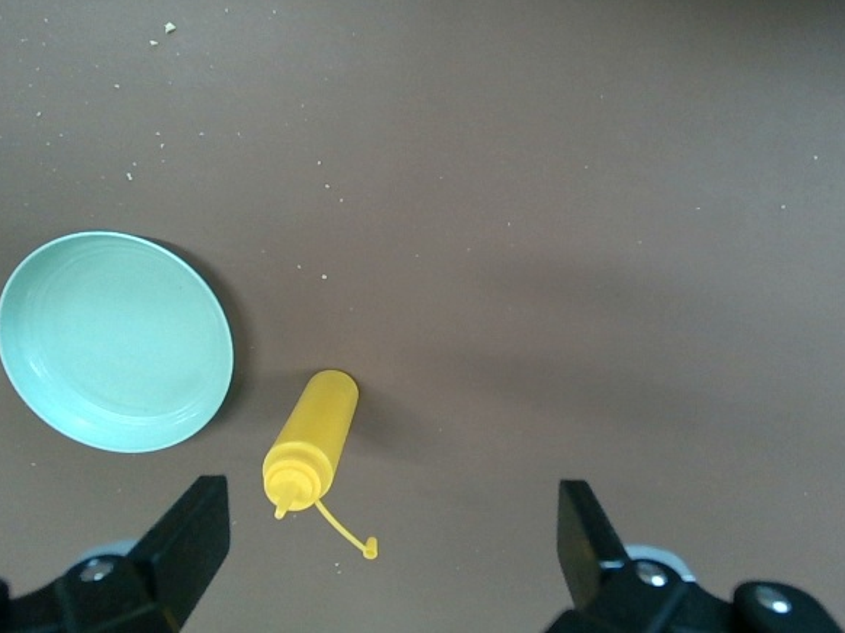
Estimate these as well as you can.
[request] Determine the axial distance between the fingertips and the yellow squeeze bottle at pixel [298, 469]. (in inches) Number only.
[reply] 7.1
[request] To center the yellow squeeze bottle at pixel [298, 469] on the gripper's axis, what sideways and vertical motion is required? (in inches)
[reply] left by 2.9, down by 3.0
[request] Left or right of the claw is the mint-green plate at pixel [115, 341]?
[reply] left
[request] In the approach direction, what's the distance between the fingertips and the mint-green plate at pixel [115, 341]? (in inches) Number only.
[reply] 12.9
